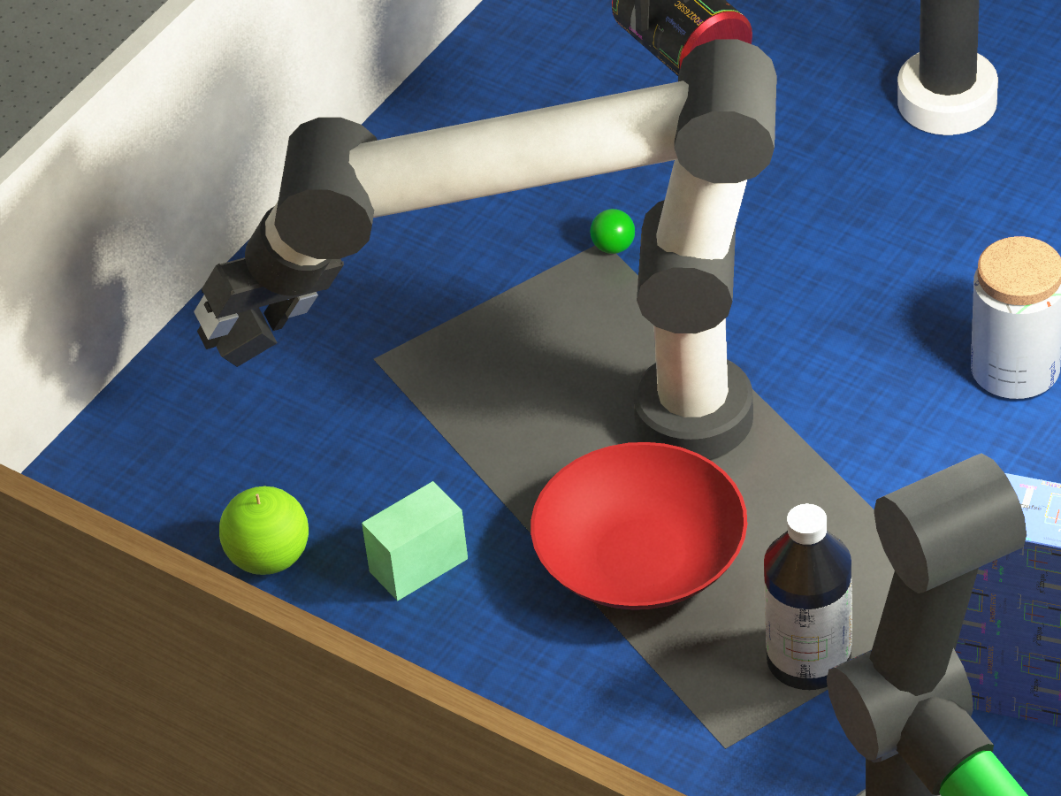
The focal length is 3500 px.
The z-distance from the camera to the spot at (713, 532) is 2.88 m.
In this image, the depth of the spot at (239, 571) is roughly 2.90 m.
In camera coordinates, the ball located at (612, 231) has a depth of 3.10 m.
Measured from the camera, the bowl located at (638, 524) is 2.90 m away.
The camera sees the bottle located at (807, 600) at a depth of 2.69 m.
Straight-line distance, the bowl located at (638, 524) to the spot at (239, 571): 0.33 m.
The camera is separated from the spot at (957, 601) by 2.32 m.
